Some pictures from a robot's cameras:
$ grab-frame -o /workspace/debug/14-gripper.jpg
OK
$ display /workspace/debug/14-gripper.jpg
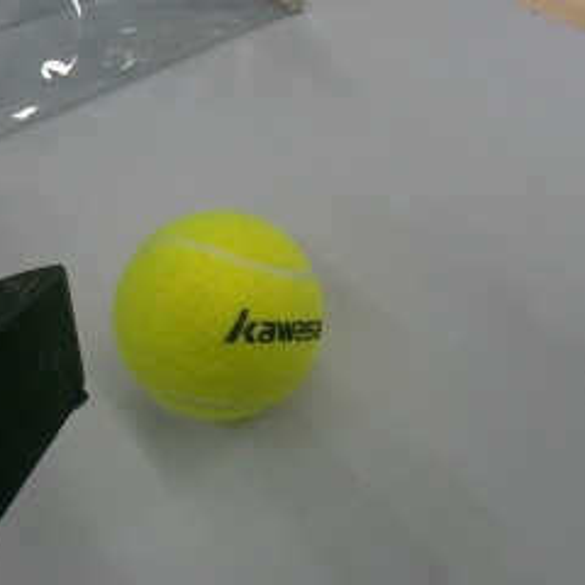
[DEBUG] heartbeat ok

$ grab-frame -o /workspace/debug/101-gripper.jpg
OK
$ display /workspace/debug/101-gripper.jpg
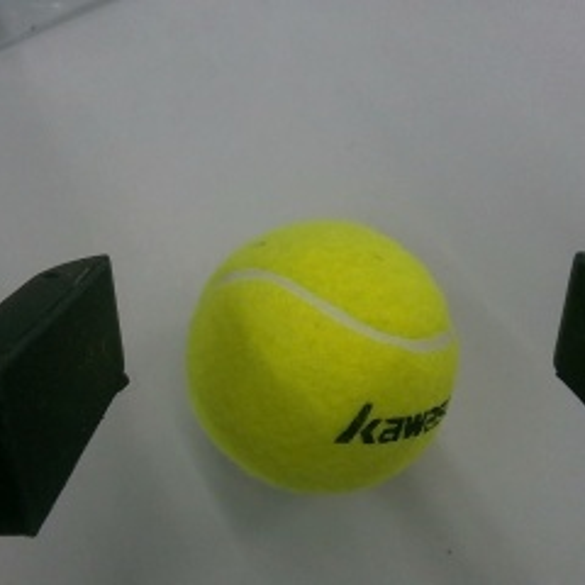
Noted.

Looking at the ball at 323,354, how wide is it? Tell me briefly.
61 millimetres
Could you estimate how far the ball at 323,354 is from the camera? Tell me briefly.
The ball at 323,354 sits about 103 millimetres away.
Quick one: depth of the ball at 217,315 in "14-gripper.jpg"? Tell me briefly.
Approximately 143 millimetres.
